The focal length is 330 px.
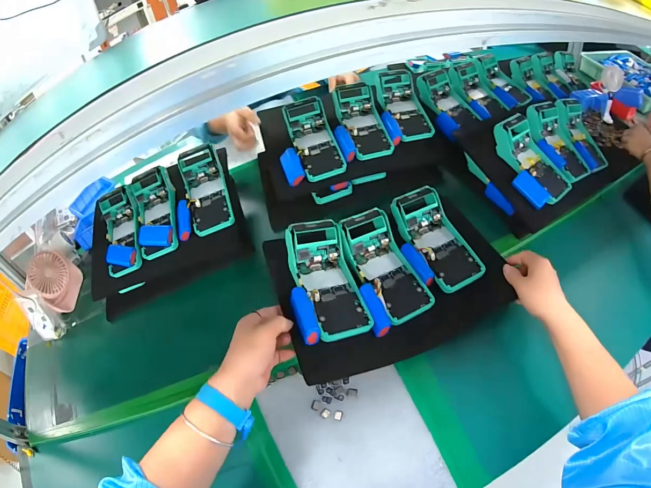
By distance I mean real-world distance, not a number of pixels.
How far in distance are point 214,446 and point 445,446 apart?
28.0cm

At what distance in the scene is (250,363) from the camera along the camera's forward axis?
1.092 ft

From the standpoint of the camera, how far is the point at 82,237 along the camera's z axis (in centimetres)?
64.1

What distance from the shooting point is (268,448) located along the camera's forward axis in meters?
0.388

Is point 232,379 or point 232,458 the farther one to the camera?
point 232,458

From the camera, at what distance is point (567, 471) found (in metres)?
0.226

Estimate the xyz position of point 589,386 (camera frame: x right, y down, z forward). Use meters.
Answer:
(0.302, 0.167, 0.265)

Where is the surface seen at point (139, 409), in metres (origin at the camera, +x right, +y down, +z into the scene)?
(-0.296, 0.254, 0.411)

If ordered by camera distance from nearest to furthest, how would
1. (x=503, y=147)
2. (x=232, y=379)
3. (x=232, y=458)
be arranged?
(x=232, y=379) < (x=232, y=458) < (x=503, y=147)

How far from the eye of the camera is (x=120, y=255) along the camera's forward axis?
50.8 cm

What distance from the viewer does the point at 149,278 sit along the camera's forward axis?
1.730 feet

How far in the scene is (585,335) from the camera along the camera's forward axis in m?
0.294

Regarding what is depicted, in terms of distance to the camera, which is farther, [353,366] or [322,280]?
[322,280]

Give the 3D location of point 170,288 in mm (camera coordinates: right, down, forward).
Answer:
(-265, 74, 519)

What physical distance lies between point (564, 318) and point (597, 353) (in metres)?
0.064

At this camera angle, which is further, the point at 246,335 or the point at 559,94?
the point at 559,94

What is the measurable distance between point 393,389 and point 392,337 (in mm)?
76

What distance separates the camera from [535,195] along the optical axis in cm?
47.5

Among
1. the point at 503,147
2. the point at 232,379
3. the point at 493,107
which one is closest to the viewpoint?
the point at 232,379

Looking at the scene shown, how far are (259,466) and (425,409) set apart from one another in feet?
0.779

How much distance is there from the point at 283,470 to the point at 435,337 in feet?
0.902

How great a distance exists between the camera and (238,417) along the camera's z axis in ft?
0.996

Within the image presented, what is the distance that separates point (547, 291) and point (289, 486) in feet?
1.377
